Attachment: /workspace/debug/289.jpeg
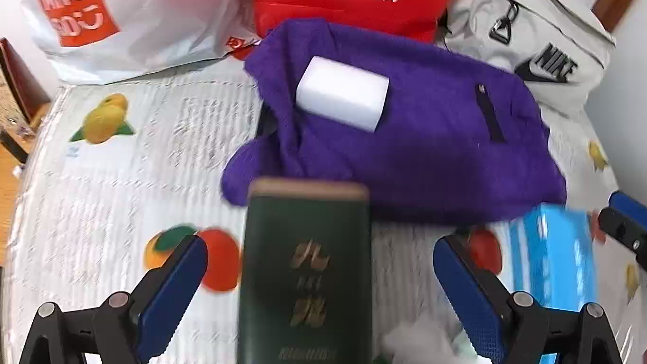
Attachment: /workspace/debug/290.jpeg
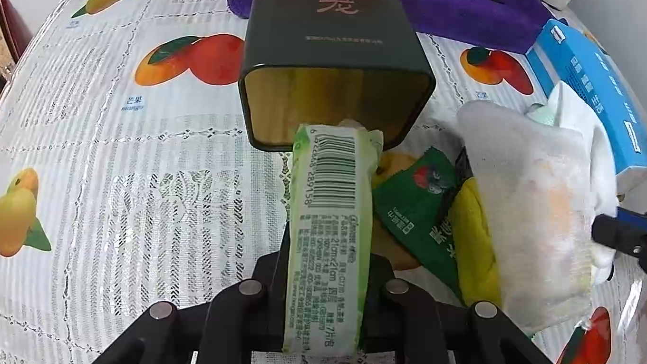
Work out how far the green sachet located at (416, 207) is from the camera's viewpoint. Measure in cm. roughly 14.2 centimeters
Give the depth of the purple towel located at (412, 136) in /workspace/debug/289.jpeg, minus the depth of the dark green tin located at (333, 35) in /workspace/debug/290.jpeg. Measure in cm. 18.3 centimeters
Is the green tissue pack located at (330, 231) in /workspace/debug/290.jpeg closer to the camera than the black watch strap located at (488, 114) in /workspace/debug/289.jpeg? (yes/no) yes
